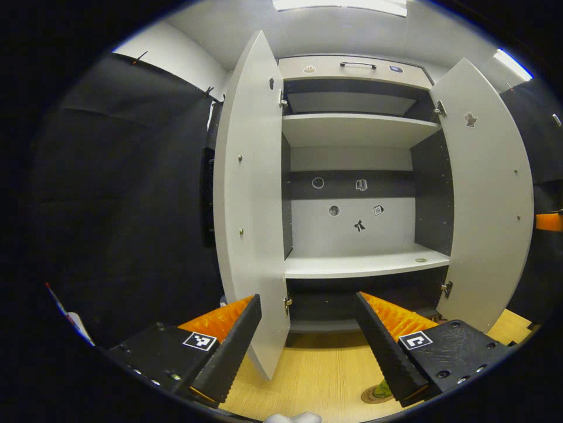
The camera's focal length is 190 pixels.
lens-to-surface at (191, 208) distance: 936 millimetres.
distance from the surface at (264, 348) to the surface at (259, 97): 455 millimetres.
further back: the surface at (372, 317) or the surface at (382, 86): The surface at (382, 86).
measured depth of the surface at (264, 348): 222 millimetres.
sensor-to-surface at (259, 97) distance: 256 millimetres.
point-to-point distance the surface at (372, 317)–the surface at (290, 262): 443 millimetres.
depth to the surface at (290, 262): 527 millimetres.
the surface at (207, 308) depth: 931 millimetres.
